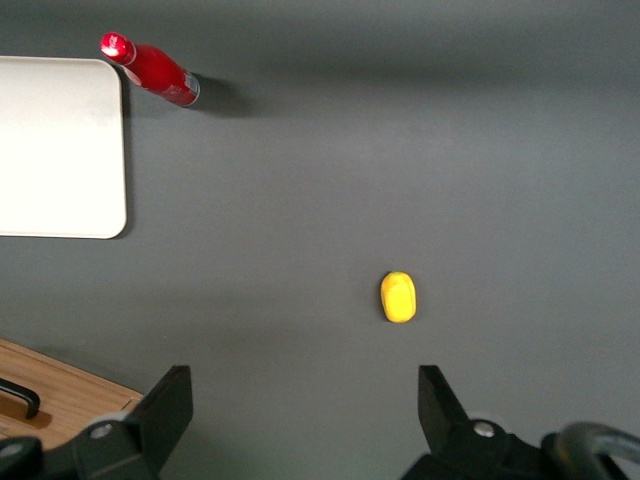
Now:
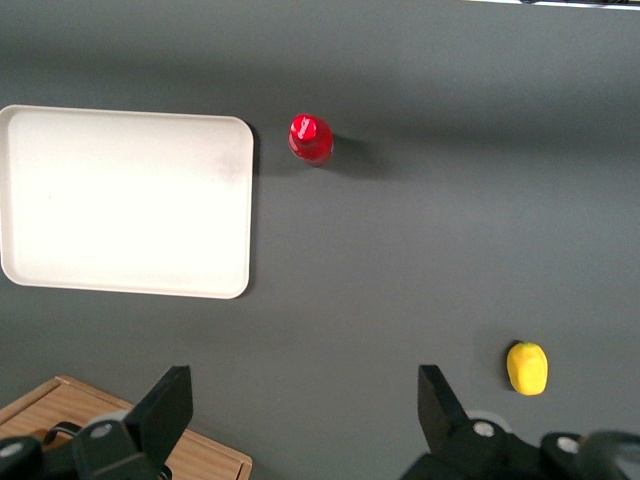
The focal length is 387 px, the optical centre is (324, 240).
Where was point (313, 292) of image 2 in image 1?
[190, 230]
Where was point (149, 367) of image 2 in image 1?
[38, 310]
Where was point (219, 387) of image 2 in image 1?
[107, 327]
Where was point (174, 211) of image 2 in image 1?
[50, 155]
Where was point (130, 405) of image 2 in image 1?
[21, 348]
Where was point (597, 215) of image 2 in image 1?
[459, 146]
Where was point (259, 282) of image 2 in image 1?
[138, 222]
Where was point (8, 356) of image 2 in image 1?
out of view
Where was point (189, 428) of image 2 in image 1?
[81, 368]
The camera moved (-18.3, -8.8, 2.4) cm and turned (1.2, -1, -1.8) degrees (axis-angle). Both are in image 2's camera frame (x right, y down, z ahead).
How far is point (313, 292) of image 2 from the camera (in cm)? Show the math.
In image 1: (190, 230)
Lens distortion: small
Without the rotation = (190, 230) rotated by (-1.2, 1, 1.8) degrees = (198, 234)
Disparity in x = 198 - 313 = -115 px
Pixels from centre = 198 - 324 = -126 px
Depth = (focal length * move right - pixels from centre * move ahead) / disparity = (387 * (-18.3) - (-126) * 2.4) / (-115) = (-7082.1 - (-302.4)) / (-115) = -6779.7 / (-115) = 59.0 cm
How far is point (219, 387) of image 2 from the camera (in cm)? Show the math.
In image 1: (107, 327)
Lens distortion: small
Without the rotation = (107, 327) rotated by (-1.2, 1, 1.8) degrees = (112, 328)
Disparity in x = 112 - 219 = -107 px
Pixels from centre = 112 - 324 = -212 px
Depth = (focal length * move right - pixels from centre * move ahead) / disparity = (387 * (-18.3) - (-212) * 2.4) / (-107) = (-7082.1 - (-508.8)) / (-107) = -6573.3 / (-107) = 61.4 cm
